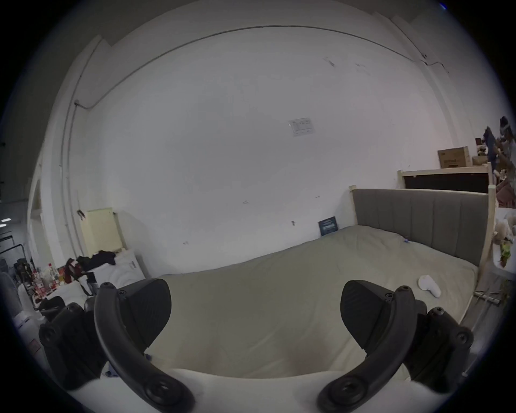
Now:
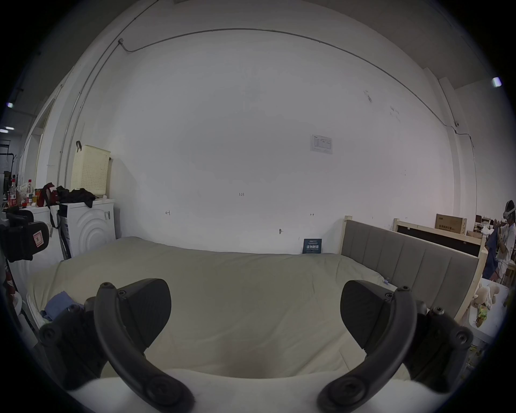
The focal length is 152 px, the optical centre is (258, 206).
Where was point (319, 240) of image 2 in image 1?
[333, 218]
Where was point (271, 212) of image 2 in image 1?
[278, 209]
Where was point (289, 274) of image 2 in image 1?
[313, 261]
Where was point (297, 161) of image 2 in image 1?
[286, 151]
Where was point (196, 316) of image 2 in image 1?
[241, 328]
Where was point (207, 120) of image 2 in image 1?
[188, 146]
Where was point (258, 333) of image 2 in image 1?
[298, 326]
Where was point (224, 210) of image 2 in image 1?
[234, 222]
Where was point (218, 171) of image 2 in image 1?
[216, 189]
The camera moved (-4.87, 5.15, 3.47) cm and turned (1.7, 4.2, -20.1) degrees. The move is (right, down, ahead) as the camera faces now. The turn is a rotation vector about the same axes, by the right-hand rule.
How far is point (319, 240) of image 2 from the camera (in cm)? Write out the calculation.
Same point in image 1: (333, 218)
Lens distortion: too large to triangulate
Estimated depth ≈ 129.0 cm
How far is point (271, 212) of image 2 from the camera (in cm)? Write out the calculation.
Same point in image 1: (278, 209)
Lens distortion: small
With the camera's turn undone = (278, 209) rotated by (-1.7, -4.2, 20.1) degrees = (264, 218)
Disparity in x = 264 - 271 = -7 px, too small to triangulate
Estimated depth ≈ 124.4 cm
